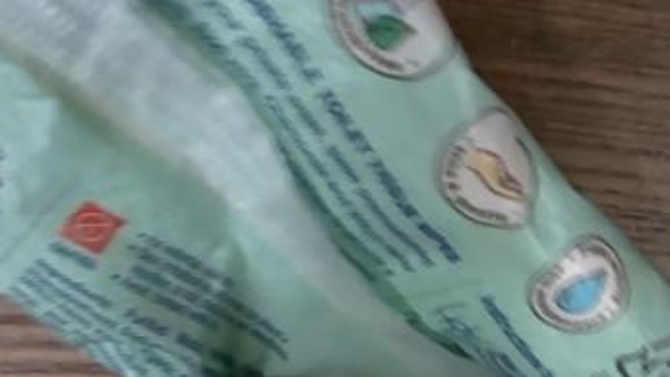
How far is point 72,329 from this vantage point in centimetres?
9.0

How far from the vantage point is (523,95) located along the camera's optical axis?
0.318 feet

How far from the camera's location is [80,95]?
0.078 meters

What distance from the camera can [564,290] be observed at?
79mm

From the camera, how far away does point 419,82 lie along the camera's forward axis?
7.4cm

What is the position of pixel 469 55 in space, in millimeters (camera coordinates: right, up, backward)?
(21, 21, -96)

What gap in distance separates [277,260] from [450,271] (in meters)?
0.023

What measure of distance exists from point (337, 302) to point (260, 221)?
0.016 metres

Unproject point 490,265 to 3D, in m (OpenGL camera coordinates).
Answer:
(0.020, -0.010, -0.080)

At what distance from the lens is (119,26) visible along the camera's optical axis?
0.076m

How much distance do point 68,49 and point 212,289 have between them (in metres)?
0.035

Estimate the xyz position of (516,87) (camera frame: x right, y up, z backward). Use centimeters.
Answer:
(2.8, 1.6, -9.7)

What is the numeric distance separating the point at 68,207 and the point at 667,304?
8.0 cm

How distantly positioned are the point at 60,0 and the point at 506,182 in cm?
5.7

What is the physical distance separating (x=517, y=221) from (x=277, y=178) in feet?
0.102

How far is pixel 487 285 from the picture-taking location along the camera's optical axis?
0.265 ft

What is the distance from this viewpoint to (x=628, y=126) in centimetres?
9.8

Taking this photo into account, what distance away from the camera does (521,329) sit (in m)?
0.082
